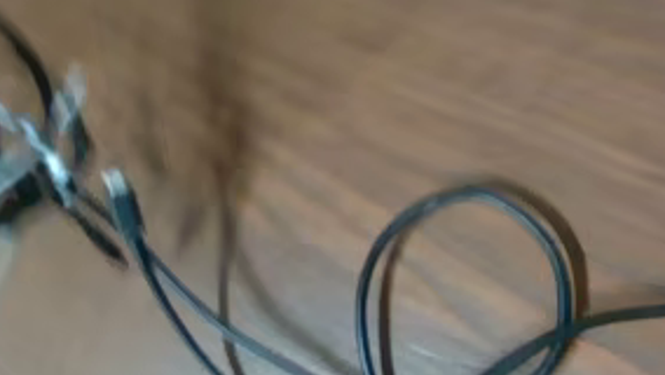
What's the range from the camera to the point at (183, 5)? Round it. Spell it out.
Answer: Fifteen inches.
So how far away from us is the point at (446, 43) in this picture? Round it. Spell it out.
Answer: Thirteen inches.
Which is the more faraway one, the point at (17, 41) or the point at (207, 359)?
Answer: The point at (17, 41).
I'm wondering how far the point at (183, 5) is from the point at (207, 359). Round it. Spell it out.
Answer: Seven inches.
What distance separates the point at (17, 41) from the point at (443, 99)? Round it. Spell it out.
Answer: Ten inches.
